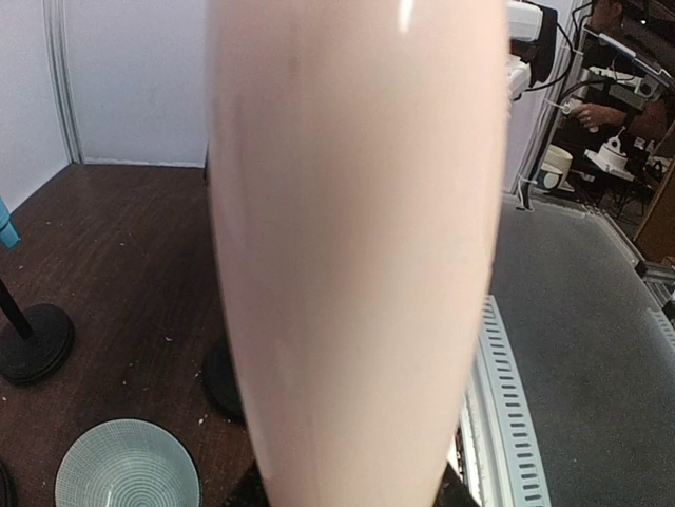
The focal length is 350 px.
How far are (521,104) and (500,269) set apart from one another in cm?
34.8

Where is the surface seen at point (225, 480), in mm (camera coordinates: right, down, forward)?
(-27, 48, 66)

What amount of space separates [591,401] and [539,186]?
522 millimetres

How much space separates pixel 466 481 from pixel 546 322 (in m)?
0.42

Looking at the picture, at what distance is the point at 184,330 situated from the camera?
1.131 ft

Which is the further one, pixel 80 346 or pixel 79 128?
pixel 79 128

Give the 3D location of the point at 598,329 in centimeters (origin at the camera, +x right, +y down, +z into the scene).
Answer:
(35.7, 9.2, 41.2)

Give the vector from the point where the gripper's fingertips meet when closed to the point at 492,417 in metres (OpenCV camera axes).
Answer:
(0.141, 0.097, 0.212)

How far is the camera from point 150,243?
0.44 m

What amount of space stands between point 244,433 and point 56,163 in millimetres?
752

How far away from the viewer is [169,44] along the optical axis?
1.738ft

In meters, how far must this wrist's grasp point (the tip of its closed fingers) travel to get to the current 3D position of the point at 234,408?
0.22

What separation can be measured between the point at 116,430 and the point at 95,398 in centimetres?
9.3

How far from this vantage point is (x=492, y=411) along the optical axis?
0.31 metres

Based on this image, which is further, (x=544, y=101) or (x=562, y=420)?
(x=544, y=101)

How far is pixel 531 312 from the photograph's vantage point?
42.5 centimetres

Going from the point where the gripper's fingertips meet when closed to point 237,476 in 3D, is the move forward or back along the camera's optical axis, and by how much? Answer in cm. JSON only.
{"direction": "back", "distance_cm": 1.9}

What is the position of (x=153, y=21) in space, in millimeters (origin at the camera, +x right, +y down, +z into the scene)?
(-366, -459, 497)

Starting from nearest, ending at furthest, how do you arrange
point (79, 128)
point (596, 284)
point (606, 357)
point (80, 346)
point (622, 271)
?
point (80, 346) → point (606, 357) → point (596, 284) → point (622, 271) → point (79, 128)

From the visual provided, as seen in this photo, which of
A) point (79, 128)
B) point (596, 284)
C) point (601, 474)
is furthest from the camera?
point (79, 128)

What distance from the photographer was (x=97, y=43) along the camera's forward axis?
0.51 metres

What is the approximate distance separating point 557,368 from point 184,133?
0.76 m

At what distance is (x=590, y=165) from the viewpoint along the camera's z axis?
99.2 cm

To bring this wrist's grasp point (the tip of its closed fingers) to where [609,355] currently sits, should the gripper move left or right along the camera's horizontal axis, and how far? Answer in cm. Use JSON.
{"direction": "right", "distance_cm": 34.9}

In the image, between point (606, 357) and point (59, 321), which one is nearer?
point (59, 321)

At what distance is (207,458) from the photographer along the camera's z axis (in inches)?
9.76

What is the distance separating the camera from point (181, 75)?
571 mm
